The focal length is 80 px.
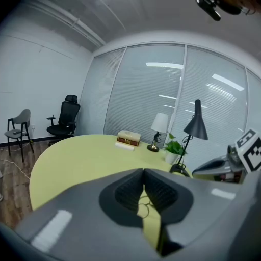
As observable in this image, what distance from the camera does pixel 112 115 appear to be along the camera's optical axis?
1324 mm

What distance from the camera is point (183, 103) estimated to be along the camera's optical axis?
792 millimetres

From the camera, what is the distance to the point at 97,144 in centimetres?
59.8

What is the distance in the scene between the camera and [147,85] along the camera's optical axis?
1000 millimetres

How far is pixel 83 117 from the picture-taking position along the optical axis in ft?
5.83

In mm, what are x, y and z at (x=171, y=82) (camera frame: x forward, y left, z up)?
(838, -526, 654)

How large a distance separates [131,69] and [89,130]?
150.0cm

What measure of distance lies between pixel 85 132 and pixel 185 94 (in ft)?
6.98

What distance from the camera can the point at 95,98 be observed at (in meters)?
1.54

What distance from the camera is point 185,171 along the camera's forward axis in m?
0.40

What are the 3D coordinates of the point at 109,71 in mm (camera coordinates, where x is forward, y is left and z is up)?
(1336, 462, 1190)

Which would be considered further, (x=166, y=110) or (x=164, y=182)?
(x=166, y=110)

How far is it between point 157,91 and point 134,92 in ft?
1.15

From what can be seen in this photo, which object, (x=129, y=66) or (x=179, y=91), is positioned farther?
(x=129, y=66)

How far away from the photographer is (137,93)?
1080mm

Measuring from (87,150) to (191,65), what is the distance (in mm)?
1529

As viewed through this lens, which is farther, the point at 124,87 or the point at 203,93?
the point at 124,87

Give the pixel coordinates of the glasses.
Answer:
(144,205)
